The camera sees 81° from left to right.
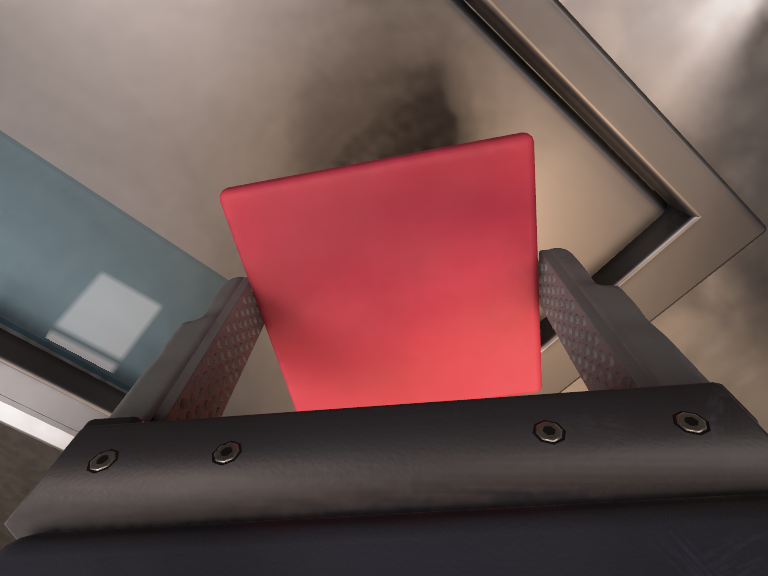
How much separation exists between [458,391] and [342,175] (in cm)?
9.4

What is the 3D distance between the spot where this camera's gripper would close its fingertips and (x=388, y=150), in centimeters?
8.9

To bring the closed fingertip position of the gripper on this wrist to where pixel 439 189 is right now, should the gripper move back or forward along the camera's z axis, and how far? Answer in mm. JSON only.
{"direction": "back", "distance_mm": 25}

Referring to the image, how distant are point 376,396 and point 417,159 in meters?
0.093

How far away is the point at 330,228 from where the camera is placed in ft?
0.478

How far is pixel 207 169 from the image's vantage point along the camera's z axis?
227 mm

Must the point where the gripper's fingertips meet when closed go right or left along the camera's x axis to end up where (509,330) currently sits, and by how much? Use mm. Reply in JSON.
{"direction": "right", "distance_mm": 41}

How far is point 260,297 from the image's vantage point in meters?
0.158

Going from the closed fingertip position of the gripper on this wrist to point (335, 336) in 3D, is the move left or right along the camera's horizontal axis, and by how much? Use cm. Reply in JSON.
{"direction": "left", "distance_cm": 2.2}

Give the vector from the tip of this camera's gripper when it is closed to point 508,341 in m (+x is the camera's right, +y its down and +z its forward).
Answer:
(0.042, 0.020, 0.001)

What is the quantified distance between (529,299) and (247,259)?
0.322 feet

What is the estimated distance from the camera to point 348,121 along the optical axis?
215 mm

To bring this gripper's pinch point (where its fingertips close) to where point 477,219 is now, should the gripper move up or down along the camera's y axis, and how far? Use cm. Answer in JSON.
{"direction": "up", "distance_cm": 2.2}

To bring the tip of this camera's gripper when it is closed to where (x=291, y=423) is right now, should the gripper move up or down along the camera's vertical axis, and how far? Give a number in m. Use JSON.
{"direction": "down", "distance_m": 0.023}

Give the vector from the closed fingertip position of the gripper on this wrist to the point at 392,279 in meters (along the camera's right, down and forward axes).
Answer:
(-0.001, -0.003, -0.010)

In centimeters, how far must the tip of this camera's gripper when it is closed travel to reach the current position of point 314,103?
10.6

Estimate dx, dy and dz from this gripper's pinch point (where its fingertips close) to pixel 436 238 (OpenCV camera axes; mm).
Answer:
(13, -16, -17)

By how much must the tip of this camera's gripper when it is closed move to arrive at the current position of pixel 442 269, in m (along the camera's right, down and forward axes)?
(0.016, -0.006, -0.012)

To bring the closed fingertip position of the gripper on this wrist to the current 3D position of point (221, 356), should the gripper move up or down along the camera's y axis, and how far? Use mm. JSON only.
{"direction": "down", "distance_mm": 20}

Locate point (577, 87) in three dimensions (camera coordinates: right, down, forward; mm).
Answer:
(82, -85, 190)
